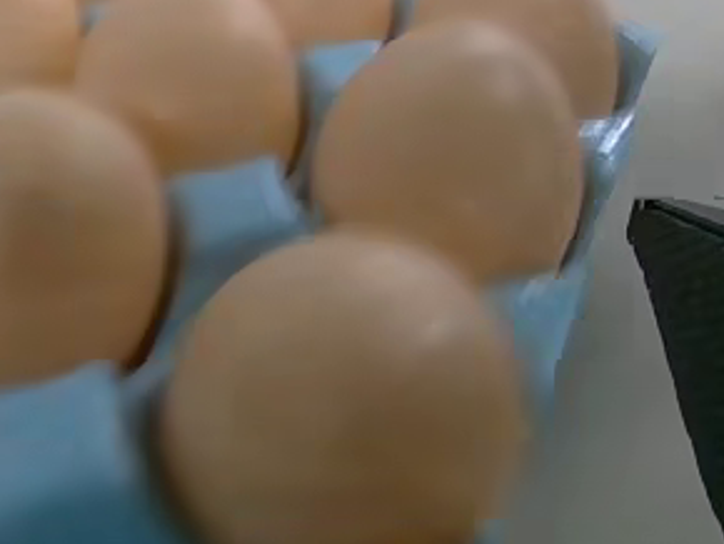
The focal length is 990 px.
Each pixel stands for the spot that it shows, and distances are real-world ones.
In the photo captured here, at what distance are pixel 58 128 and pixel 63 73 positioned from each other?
0.055 metres

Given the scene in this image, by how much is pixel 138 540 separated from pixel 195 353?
0.071ft

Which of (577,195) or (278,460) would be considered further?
(577,195)

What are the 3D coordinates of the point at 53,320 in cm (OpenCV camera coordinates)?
(-3.9, 0.6, 12.2)

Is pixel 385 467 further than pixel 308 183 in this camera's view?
No

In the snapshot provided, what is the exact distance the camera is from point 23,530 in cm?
10.2

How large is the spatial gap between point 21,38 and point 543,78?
0.307 feet

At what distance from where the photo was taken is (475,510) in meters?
0.112

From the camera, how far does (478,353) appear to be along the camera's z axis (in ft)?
0.372

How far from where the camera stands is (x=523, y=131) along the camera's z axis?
0.152 meters

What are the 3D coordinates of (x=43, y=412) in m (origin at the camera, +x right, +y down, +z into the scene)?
(-0.036, 0.016, 0.109)

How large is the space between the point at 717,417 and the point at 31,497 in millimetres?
68

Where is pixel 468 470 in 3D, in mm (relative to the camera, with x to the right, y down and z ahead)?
(11, 21, 110)

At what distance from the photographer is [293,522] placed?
10.5 centimetres

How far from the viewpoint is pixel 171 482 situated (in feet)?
0.359

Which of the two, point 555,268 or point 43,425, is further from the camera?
point 555,268

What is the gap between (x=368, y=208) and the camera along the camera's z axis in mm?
153

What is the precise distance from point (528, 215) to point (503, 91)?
20 millimetres

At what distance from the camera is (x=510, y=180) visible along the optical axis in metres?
0.150

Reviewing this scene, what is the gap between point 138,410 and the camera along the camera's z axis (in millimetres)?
114

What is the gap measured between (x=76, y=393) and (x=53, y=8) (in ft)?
0.320
